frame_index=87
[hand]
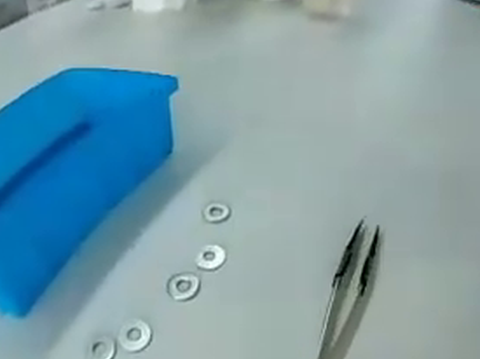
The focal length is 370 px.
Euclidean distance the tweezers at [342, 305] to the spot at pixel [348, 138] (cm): 15.1
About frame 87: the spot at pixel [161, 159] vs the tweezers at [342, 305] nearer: tweezers at [342, 305]
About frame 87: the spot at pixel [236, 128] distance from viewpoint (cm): 28.5
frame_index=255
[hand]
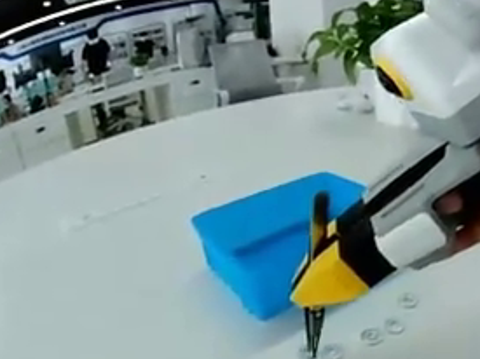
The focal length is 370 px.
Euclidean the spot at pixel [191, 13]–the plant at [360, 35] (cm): 510.3
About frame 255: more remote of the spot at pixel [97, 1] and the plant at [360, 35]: spot at pixel [97, 1]
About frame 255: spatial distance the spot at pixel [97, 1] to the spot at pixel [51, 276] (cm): 538.1
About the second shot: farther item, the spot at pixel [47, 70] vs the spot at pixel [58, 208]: spot at pixel [47, 70]
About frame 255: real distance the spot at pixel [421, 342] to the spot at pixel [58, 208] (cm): 61.0
